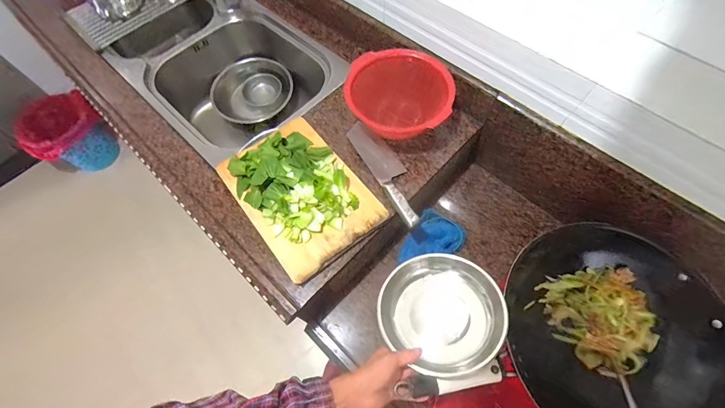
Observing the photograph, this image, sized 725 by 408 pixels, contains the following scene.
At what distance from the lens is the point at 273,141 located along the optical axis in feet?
2.175

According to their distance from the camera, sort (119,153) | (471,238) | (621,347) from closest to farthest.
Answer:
(621,347) → (471,238) → (119,153)

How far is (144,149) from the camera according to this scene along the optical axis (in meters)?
0.713

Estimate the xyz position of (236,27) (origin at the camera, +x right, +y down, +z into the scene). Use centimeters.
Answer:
(-34.9, -49.2, 92.2)

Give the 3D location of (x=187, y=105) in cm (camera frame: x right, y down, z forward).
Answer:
(-49.6, -27.8, 94.0)

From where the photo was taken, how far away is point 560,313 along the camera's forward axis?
1.967ft

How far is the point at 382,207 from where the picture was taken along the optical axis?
25.36 inches

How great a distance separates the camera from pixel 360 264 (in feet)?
2.272

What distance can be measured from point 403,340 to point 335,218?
243 millimetres

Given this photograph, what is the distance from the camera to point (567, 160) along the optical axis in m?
0.643

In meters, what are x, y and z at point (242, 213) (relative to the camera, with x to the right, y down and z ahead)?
(-0.237, 0.018, 0.653)

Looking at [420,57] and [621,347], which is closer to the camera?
[621,347]

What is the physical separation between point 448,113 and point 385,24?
0.269 m

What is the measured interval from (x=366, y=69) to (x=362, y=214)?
0.986 ft

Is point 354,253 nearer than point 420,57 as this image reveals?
Yes

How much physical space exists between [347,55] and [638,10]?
22.90 inches

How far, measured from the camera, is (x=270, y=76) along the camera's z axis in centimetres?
99.7

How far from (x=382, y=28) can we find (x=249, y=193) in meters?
0.470

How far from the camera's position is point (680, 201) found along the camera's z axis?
54.9 centimetres

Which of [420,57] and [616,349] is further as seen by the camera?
[420,57]

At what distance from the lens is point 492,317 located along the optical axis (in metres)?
0.486

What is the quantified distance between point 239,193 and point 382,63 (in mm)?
394

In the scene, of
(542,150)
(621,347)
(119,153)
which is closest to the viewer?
(621,347)
